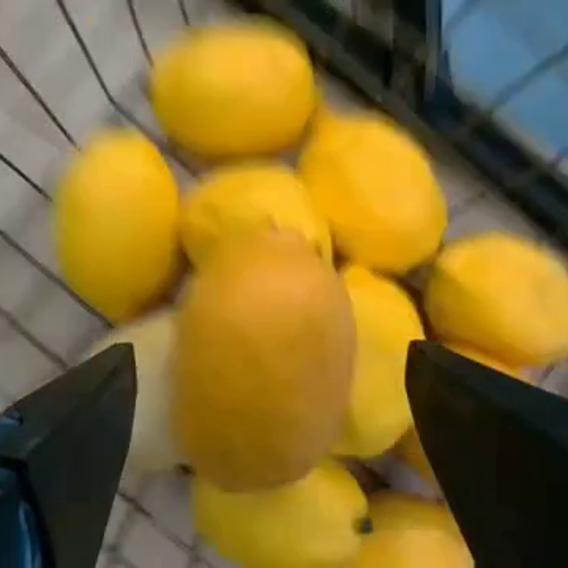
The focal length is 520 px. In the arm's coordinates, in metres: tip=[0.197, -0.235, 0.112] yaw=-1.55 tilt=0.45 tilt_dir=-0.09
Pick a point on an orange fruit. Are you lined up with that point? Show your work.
Orange fruit: pixel (262, 355)
Where the gripper would land: (258, 366)
Offset right in the image ≈ 0.001 m
Offset up in the image ≈ 0.003 m
Image right, in the arm's axes = (cos(yaw), sin(yaw)) = (cos(-1.55), sin(-1.55)) = (0.021, -1.000)
Image up, in the arm's axes = (-sin(yaw), cos(yaw)) = (1.000, 0.021)
Move = offset right * image right + offset up * image up = 0.001 * (0.021, -1.000) + 0.003 * (1.000, 0.021) = (0.003, -0.001) m
Target = tip + move = (0.197, -0.235) + (0.003, -0.001) = (0.200, -0.236) m
Distance to move = sqrt(0.003^2 + (-0.001)^2) = 0.003 m
Lined up (within 0.02 m)? 0.003 < 0.02, so yes
